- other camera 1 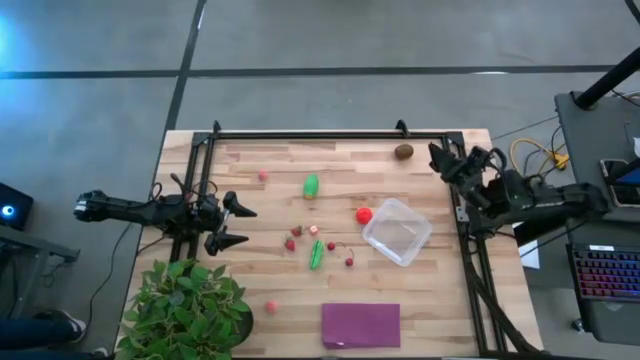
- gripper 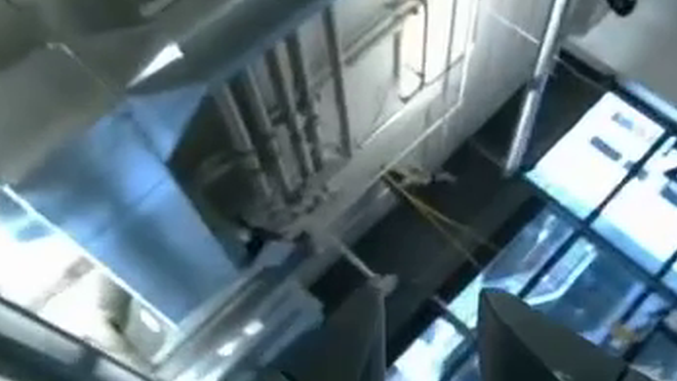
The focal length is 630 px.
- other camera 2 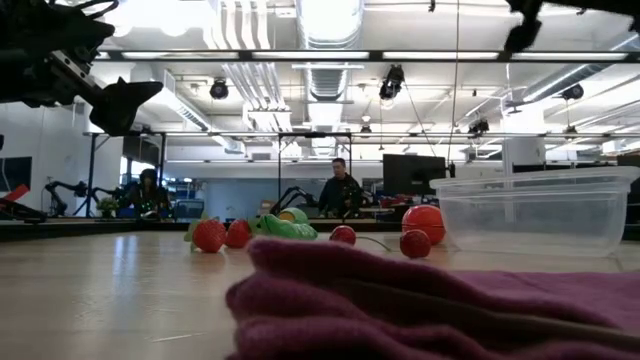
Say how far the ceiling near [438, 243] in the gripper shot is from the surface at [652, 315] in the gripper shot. 1.37 m
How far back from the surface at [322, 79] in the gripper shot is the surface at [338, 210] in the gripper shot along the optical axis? 0.67 m
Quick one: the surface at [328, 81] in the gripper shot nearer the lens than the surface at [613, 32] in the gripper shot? yes
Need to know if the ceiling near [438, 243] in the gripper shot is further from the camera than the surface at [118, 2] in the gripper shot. yes
